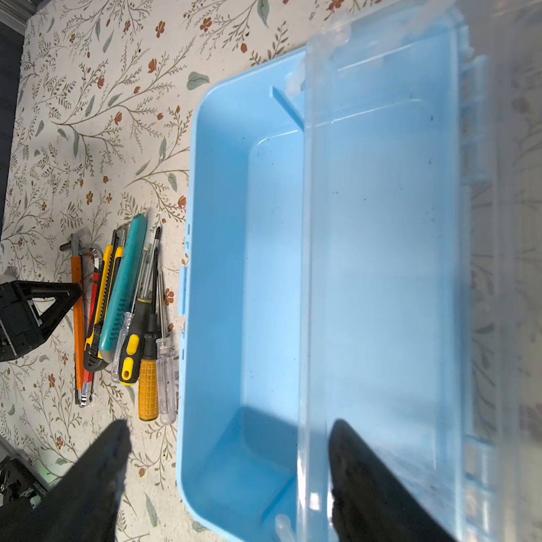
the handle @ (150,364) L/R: left
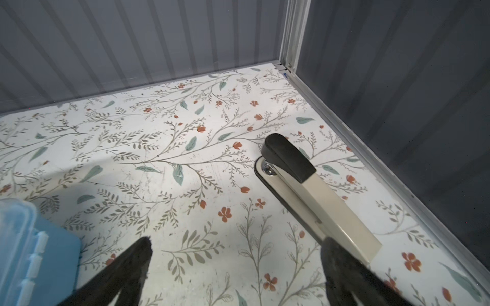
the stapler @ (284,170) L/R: right
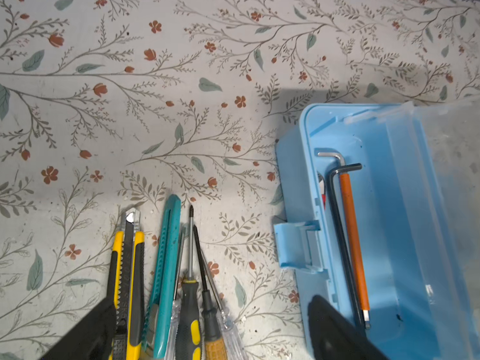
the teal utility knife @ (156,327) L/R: left
